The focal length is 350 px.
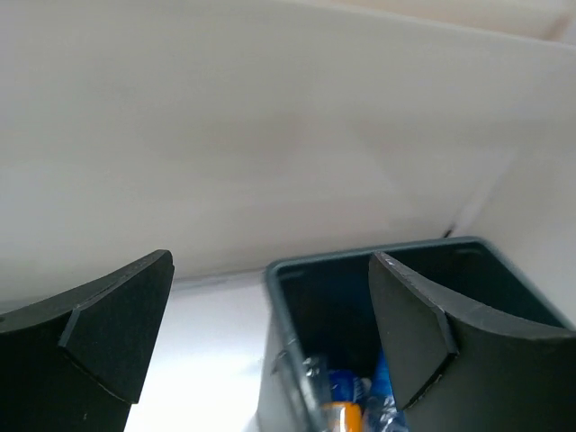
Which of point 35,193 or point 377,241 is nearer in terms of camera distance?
point 35,193

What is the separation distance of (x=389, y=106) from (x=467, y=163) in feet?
0.973

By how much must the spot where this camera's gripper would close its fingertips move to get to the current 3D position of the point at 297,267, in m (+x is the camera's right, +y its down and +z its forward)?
(0.023, 0.035, 0.229)

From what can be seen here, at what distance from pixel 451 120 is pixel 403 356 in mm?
690

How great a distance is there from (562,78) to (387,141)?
0.377 metres

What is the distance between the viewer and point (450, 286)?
504 millimetres

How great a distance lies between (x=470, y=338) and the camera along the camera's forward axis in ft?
0.224

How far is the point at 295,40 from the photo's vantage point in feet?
1.596

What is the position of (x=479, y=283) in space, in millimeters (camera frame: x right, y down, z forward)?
(267, 86, 471)

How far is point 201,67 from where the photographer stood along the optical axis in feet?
1.566

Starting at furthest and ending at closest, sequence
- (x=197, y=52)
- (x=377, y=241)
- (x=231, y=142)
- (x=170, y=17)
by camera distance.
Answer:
(x=377, y=241), (x=231, y=142), (x=197, y=52), (x=170, y=17)

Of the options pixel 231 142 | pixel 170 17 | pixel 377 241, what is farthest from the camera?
pixel 377 241

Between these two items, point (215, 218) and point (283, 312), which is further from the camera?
point (215, 218)

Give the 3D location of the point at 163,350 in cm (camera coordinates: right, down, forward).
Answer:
(-21.0, 23.4, 62.8)

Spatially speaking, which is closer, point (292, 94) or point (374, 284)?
point (374, 284)

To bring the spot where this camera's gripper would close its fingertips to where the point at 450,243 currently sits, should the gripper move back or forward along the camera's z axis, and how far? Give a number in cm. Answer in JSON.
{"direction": "forward", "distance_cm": 29.1}

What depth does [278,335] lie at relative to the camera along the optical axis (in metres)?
0.331

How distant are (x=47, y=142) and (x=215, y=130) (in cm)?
23.6

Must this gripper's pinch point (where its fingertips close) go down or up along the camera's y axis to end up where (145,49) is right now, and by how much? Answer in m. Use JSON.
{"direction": "up", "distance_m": 0.232}

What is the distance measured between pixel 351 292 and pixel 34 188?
1.608ft

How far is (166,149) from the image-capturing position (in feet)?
1.805

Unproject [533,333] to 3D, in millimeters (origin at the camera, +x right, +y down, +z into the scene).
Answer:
(46, 21, 63)

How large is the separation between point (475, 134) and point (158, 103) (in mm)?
627

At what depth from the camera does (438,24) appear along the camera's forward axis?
0.532m

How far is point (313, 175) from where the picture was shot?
2.234 ft

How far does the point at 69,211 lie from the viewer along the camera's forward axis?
57.4 centimetres

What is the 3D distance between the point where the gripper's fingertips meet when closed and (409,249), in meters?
0.316
